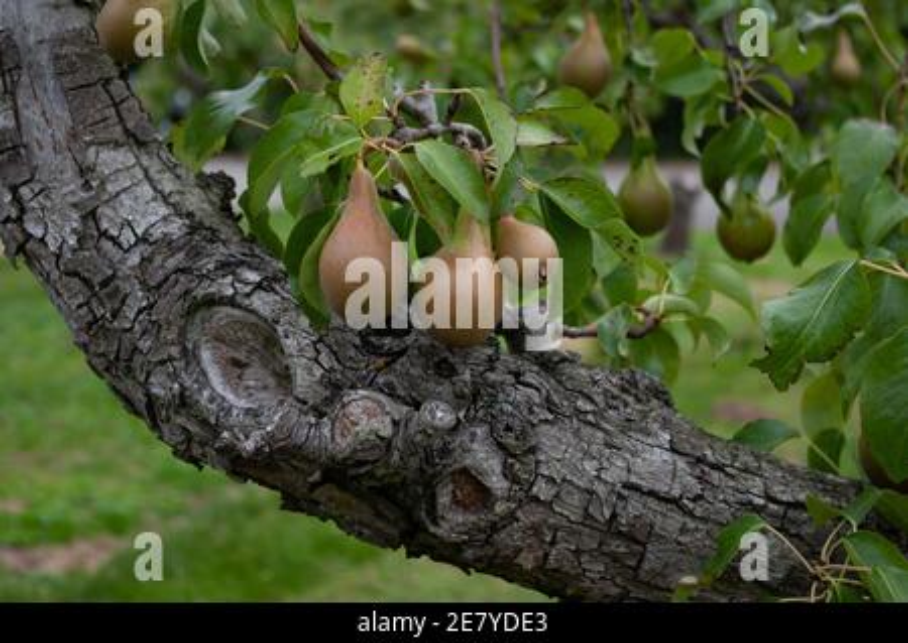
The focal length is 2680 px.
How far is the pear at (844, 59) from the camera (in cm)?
204.9
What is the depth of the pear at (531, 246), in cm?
131.7
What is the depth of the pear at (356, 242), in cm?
128.6
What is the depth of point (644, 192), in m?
1.78
